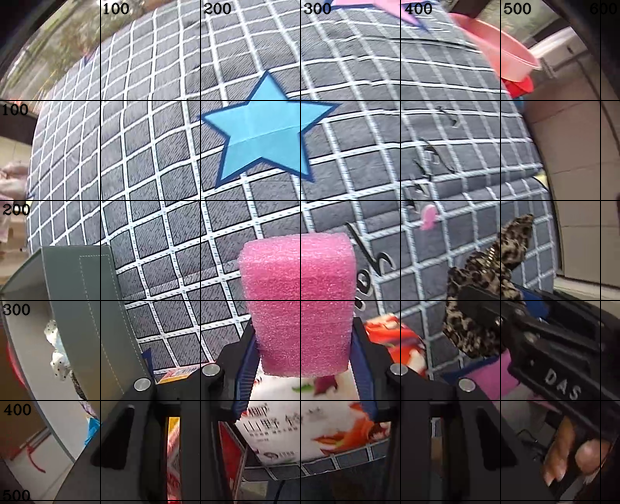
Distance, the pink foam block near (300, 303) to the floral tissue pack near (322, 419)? That's roughly 126 mm.
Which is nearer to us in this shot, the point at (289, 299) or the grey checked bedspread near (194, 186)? It looks like the point at (289, 299) is nearer.
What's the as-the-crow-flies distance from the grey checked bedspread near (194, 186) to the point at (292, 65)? Just about 170 mm.
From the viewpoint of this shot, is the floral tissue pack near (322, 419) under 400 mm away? Yep.
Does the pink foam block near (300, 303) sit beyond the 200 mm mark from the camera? Nope.
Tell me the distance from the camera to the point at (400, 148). The point at (400, 148) sits about 201 mm away.
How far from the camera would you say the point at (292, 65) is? The depth is 192 mm.
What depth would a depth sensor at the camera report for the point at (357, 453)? The depth is 222 mm.
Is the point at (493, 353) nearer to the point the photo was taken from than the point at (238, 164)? Yep.
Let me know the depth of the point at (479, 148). 198 mm, roughly.
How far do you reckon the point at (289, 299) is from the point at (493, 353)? 117 mm or so.
